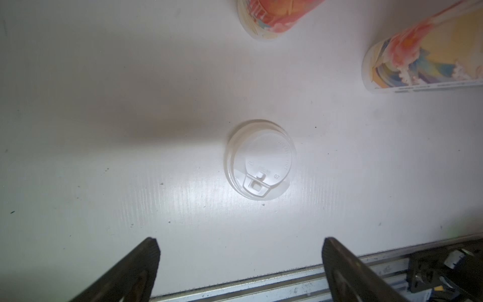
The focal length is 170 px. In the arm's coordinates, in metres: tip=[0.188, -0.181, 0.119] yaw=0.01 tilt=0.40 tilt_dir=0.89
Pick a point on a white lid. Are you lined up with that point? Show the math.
White lid: pixel (260, 156)
Where the gripper would land: (217, 181)
Error right in the image ≈ 0.047 m
Error up in the image ≈ 0.029 m
Image right, in the arm's axes = (cos(yaw), sin(yaw)) = (cos(0.01), sin(0.01)) = (1.000, 0.010)
Image up, in the arm's axes = (-sin(yaw), cos(yaw)) = (-0.010, 1.000)
Move = error right × image right + error up × image up = 0.047 × (1.000, 0.010) + 0.029 × (-0.010, 1.000) = (0.047, 0.029) m
New position = tip + move = (0.188, -0.181) + (0.047, 0.029) = (0.235, -0.152) m
Distance to move = √(0.047² + 0.029²) = 0.055 m
Lined up (within 0.02 m)? 0.055 ≥ 0.02, so no
